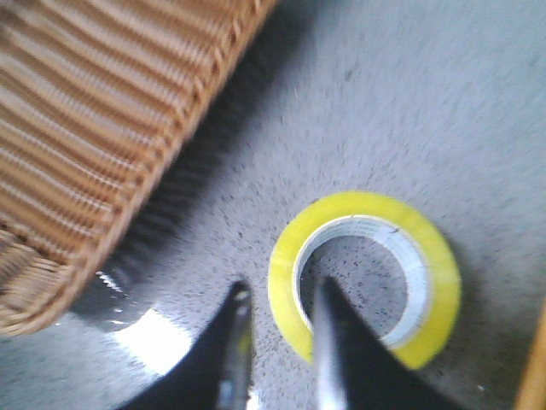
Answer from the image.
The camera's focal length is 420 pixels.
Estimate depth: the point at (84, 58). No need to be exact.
I'd say 355 millimeters.
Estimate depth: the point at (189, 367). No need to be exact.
I'd say 85 millimeters.
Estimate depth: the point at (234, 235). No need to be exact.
I'd say 314 millimeters.
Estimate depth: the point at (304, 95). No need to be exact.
I'd say 342 millimeters.
